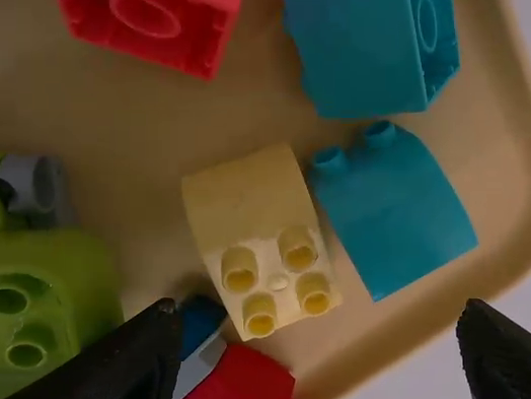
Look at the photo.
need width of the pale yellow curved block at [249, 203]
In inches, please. roughly 1.2 in
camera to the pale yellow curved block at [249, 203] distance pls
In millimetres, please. It's 103 mm away.
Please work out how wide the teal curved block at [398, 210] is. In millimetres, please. 33 mm or so.
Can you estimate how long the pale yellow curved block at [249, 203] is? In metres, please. Looks like 0.050 m.
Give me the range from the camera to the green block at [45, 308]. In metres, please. The depth is 0.085 m.
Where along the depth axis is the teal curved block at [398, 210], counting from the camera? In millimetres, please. Looks like 102 mm.
